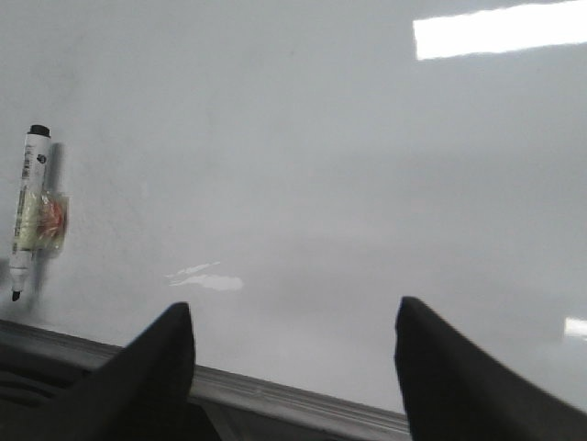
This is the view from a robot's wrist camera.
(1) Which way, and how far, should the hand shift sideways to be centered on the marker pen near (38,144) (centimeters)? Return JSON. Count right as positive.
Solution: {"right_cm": -20}
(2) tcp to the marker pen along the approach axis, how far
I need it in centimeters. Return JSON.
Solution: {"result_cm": 25}
